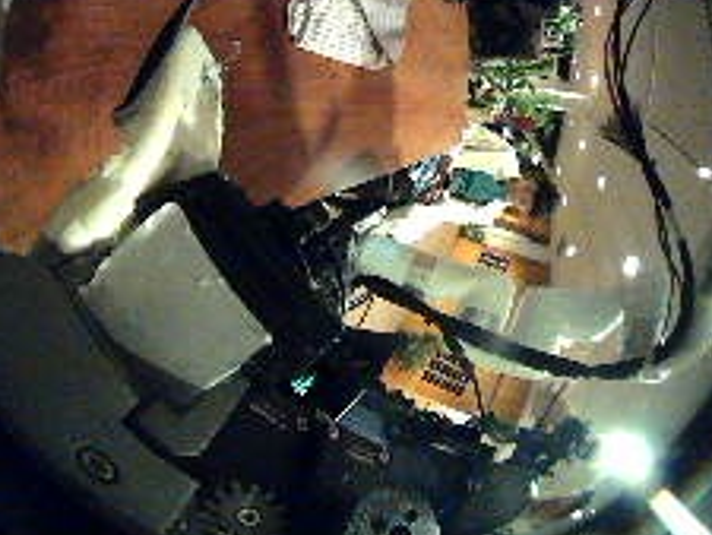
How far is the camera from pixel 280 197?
0.229m

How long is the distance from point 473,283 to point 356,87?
0.379 meters

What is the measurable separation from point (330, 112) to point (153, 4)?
0.201 m

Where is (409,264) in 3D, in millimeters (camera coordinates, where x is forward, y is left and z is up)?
(479, -103, 3)

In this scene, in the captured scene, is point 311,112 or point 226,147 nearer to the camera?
point 226,147

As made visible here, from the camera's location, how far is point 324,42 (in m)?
0.154

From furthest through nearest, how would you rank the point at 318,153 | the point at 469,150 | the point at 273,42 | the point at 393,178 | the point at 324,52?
1. the point at 469,150
2. the point at 393,178
3. the point at 318,153
4. the point at 324,52
5. the point at 273,42

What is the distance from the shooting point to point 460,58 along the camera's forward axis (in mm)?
486

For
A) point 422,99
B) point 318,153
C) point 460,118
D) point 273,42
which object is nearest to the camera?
point 273,42

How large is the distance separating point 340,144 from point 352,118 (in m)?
0.039

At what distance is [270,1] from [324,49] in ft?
0.237

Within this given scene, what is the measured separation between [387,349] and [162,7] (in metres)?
0.543

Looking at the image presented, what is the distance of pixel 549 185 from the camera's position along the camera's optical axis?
3.082 feet

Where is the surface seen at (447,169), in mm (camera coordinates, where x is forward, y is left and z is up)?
(978, -422, 409)

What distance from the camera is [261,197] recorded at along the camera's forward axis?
0.689ft

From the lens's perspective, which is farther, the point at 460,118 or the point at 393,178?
the point at 393,178

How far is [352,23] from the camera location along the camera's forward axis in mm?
158

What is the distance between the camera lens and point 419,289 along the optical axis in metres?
0.474

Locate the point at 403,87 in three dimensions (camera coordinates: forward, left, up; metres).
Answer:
(0.313, -0.086, 0.287)

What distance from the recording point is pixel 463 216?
4.235 ft

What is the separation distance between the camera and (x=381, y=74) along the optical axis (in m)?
0.256

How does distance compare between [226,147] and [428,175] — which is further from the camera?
[428,175]

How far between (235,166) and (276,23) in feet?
0.427
